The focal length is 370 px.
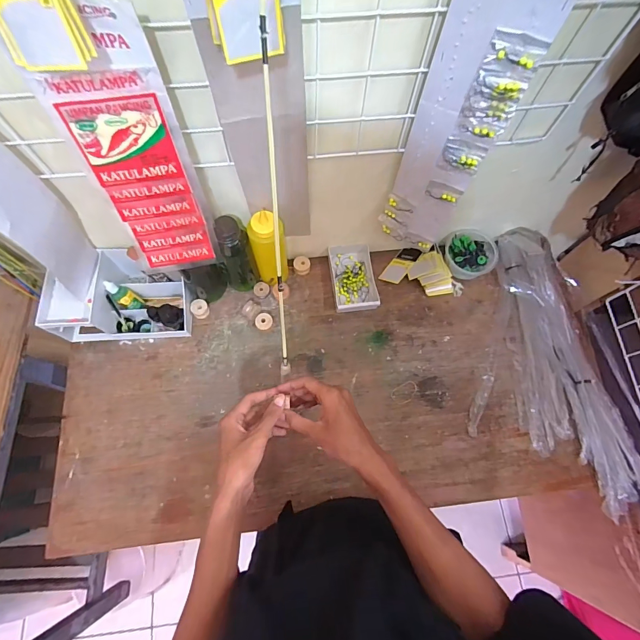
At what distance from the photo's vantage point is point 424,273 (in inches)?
28.45

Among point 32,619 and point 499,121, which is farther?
point 32,619

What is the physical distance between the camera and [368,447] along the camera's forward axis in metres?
0.446

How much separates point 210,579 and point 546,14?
0.616 m

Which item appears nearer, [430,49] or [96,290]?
[430,49]

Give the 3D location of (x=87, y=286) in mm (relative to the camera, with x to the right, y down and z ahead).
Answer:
(-402, -58, 642)

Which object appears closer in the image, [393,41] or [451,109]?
[393,41]

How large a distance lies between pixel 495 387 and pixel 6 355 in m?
0.855

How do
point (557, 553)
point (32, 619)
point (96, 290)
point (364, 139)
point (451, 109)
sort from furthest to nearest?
point (32, 619) → point (557, 553) → point (96, 290) → point (364, 139) → point (451, 109)

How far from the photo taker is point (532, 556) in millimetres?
1049

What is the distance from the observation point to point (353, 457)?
0.446m

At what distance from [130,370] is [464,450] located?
2.048 feet

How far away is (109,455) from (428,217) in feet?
2.200

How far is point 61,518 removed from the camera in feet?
1.986

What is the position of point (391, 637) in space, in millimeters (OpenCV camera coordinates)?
(57, 256, 299)

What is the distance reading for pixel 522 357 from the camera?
0.700 m

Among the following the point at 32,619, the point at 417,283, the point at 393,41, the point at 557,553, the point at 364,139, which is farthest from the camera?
the point at 32,619

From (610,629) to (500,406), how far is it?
82.3 centimetres

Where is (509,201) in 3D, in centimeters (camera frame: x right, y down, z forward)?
(34.4, -21.5, 67.3)

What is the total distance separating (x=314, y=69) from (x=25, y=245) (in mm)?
422

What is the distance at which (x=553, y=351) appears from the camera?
26.66 inches

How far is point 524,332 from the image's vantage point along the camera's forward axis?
0.712 metres

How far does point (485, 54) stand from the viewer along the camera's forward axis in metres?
0.364
